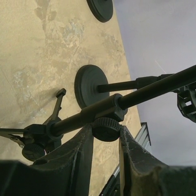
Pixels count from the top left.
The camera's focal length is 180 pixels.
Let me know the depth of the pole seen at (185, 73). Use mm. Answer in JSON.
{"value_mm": 107}
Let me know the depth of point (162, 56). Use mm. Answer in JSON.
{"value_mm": 534}
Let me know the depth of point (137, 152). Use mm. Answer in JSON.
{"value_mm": 85}
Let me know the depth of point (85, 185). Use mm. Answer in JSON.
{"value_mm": 92}
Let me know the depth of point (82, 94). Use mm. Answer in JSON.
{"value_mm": 345}
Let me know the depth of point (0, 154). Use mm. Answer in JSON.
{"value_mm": 225}
